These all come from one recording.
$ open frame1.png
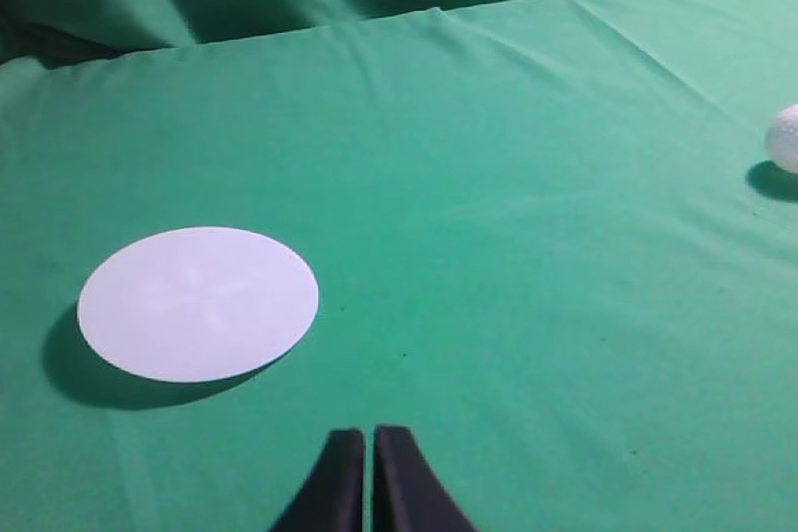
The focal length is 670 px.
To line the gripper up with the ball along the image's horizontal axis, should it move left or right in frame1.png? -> Right.
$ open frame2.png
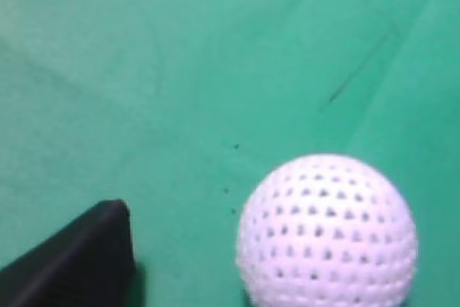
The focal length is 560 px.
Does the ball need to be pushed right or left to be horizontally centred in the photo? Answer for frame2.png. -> Left.
